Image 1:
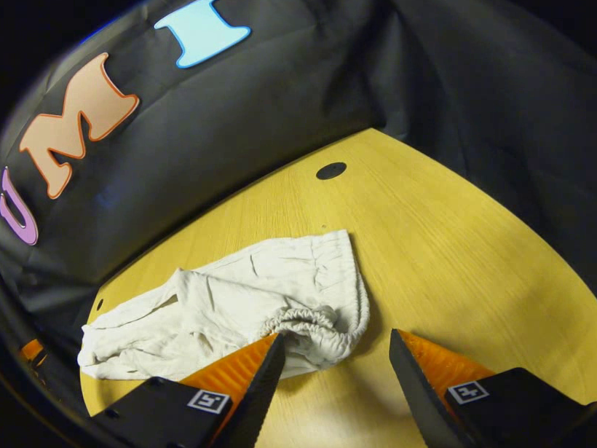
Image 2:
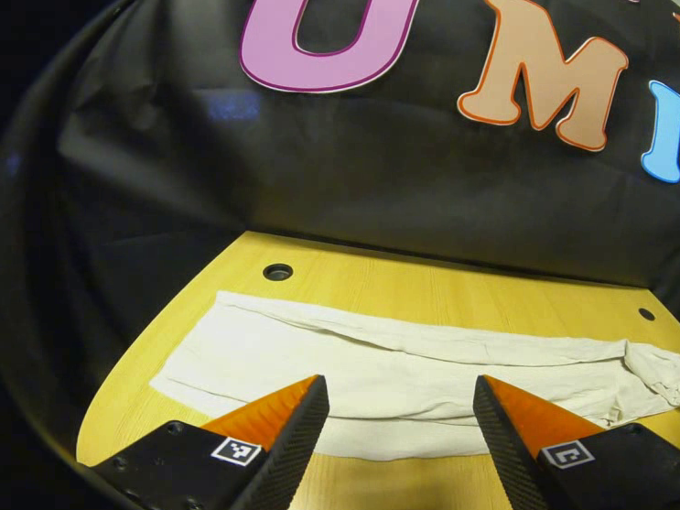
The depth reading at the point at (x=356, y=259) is 0.58 metres.
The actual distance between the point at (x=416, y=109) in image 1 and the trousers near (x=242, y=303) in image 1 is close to 0.59 metres.
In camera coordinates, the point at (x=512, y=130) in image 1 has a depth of 0.31 metres.
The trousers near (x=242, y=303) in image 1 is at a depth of 0.23 metres.
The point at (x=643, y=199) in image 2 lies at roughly 0.35 metres from the camera.
